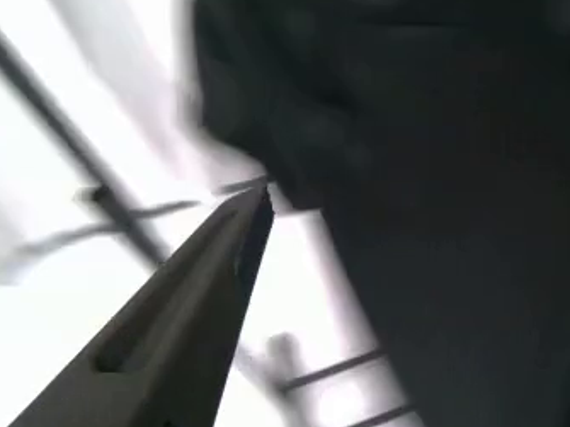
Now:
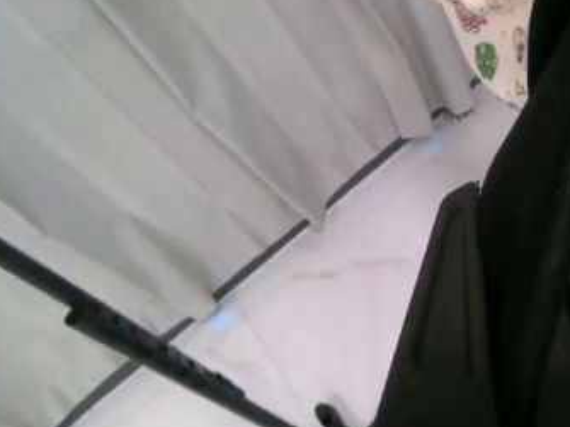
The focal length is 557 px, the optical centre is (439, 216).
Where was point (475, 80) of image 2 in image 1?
hidden
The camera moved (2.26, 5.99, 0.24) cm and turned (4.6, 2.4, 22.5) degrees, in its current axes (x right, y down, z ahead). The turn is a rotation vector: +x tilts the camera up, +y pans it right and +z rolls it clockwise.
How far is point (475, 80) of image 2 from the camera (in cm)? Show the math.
Match in image 1: hidden, so can't triangulate
Depth ≈ 166.8 cm
